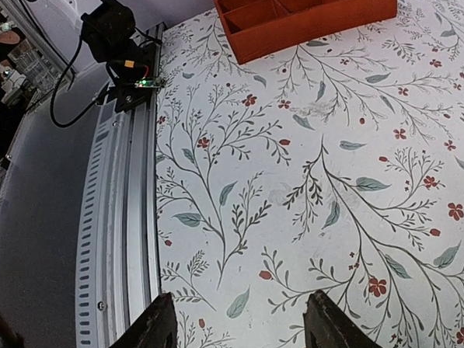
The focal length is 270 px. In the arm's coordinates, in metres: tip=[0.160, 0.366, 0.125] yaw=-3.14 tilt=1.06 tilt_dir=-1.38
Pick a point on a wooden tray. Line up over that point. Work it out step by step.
Wooden tray: pixel (308, 15)
Where the gripper would land: (288, 313)
Error right in the picture ≈ 0.083 m
Error up in the picture ≈ 0.337 m
Picture right, in the arm's axes = (cos(yaw), sin(yaw)) = (cos(-3.14), sin(-3.14)) = (-1.000, -0.002)
Picture up, in the arm's axes = (-sin(yaw), cos(yaw)) = (0.002, -1.000)
Move = error right × picture right + error up × picture up = 0.083 × (-1.000, -0.002) + 0.337 × (0.002, -1.000) = (-0.082, -0.337) m
Goal = tip + move = (0.160, 0.366) + (-0.082, -0.337) = (0.078, 0.029) m
Distance to move = √((-0.082)² + (-0.337)²) = 0.347 m
Lined up before the move (within 0.02 m)? 0.347 ≥ 0.02, so no
